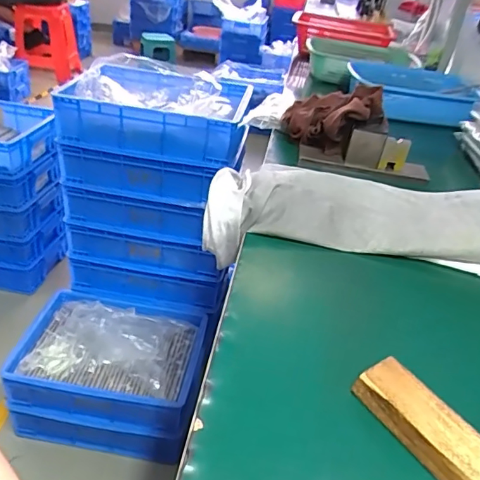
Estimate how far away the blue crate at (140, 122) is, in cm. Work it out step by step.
Edges: (52, 98), (247, 128)
Actual span ≈ 45.5 cm
Span in pixels = √((247 - 52)² + (128 - 98)²) = 197 px
Focal length ≈ 490 px
Distance = focal length × actual span / span in pixels = 490 × 45.5 / 197 = 113.2 cm
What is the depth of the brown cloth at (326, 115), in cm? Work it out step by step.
Edges: (281, 128), (382, 104)
Actual span ≈ 16.9 cm
Span in pixels = √((382 - 281)² + (128 - 104)²) = 104 px
Distance = focal length × actual span / span in pixels = 490 × 16.9 / 104 = 79.6 cm
